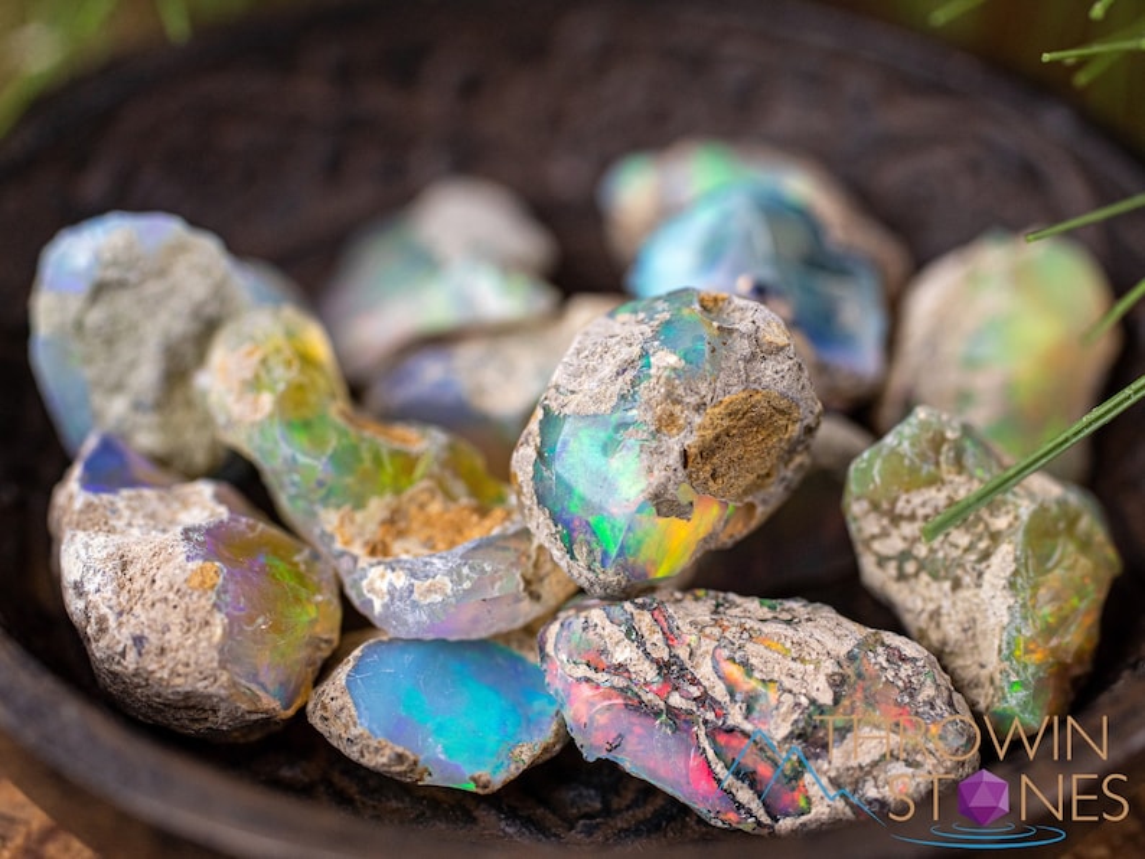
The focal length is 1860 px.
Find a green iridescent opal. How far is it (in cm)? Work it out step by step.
Position in the image: (377, 489)
Opposite edges: (215, 339), (521, 624)
Size in pixels = √((521 − 215)² + (624 − 339)²) = 418 px
Actual size ≈ 2.8 cm
Distance = focal length × actual size / size in pixels = 1860 × 2.8 / 418 = 12.5 cm
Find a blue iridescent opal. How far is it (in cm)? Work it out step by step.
Position in the image: (130, 350)
Opposite edges: (121, 434), (153, 212)
Size in pixels = √((153 − 121)² + (434 − 212)²) = 224 px
Actual size ≈ 1.6 cm
Distance = focal length × actual size / size in pixels = 1860 × 1.6 / 224 = 13.3 cm
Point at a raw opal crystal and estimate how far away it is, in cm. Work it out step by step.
Position in the image: (756, 708)
Opposite edges: (544, 665), (976, 751)
Size in pixels = √((976 − 544)² + (751 − 665)²) = 440 px
Actual size ≈ 2.7 cm
Distance = focal length × actual size / size in pixels = 1860 × 2.7 / 440 = 11.4 cm
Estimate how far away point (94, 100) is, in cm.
15.8
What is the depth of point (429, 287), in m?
0.15
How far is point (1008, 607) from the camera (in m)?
0.12
